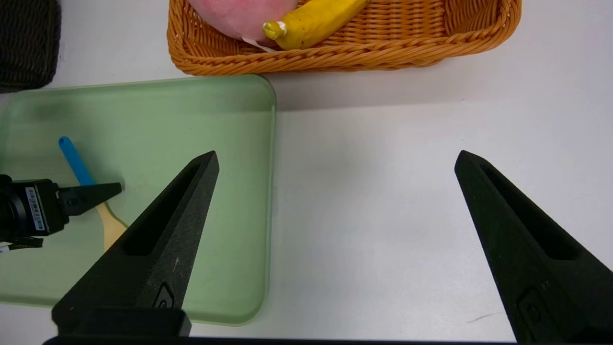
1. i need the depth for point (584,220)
approximately 27.9 cm
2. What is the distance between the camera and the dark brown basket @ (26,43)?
approximately 37.3 cm
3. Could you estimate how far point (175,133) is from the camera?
approximately 36.8 cm
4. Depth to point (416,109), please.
approximately 32.2 cm
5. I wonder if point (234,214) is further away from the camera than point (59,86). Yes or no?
no
